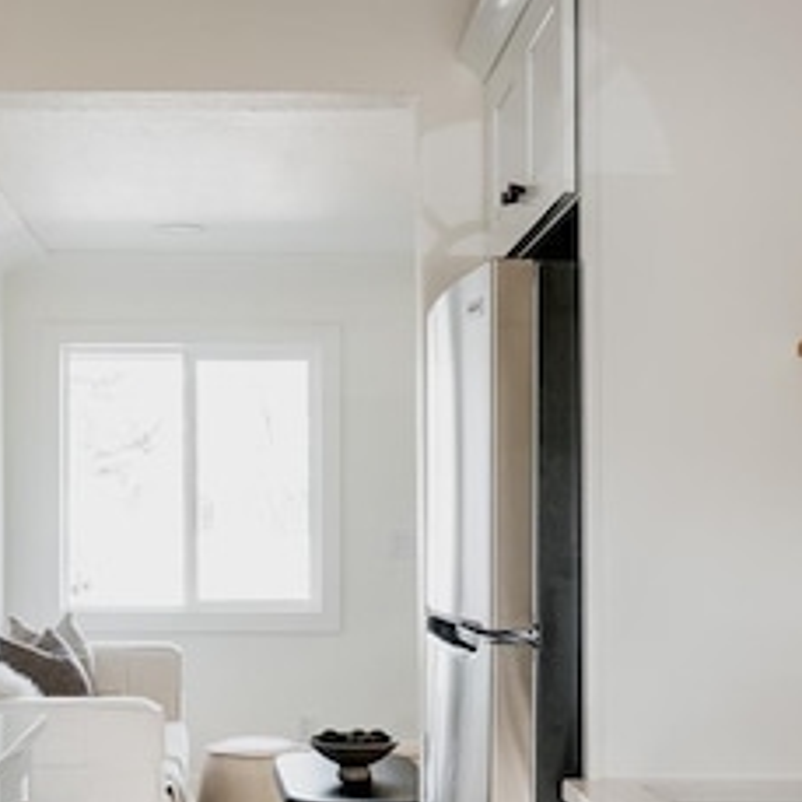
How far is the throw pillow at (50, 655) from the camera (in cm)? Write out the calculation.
Endpoints: (0, 655), (92, 655)
Actual span ≈ 35.1 cm
Apparent span = 92 − 0 = 92 px
Focal length ≈ 1490 px
Depth = focal length × actual span ÷ apparent span = 1490 × 35.1 ÷ 92 = 568.5 cm
